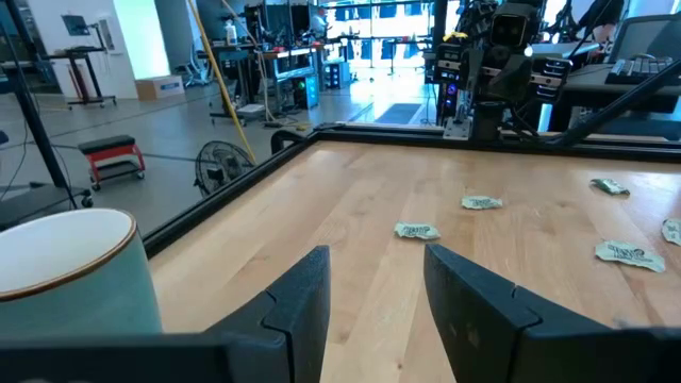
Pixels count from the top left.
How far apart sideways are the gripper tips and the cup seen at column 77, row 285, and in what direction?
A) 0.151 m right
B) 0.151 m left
B
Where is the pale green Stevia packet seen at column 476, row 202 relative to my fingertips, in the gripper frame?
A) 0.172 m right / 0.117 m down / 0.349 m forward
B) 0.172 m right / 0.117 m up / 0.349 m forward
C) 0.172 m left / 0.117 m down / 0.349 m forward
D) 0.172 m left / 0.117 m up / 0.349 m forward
A
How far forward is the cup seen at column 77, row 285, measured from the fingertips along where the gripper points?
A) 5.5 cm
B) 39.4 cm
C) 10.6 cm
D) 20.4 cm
A
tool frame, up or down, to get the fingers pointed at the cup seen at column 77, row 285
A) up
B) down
B
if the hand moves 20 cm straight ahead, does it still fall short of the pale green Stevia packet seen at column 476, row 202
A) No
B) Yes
B
